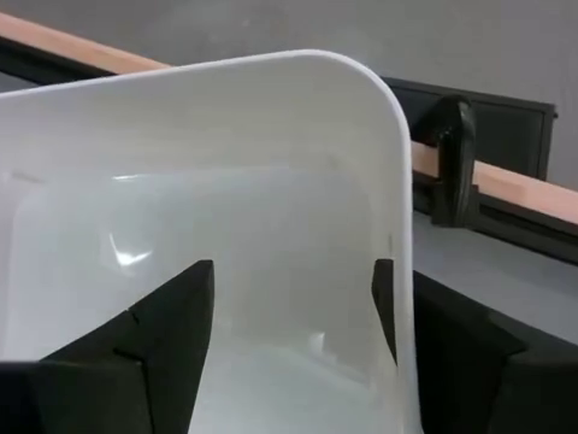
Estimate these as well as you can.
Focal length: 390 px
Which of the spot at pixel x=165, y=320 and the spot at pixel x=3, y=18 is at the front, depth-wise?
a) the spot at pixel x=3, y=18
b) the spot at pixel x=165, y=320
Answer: b
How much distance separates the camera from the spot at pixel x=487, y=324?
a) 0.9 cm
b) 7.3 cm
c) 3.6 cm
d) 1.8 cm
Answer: b
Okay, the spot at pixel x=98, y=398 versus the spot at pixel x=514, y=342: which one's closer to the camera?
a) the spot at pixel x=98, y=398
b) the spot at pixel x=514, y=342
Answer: a
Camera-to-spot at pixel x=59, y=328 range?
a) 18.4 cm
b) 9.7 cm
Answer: a
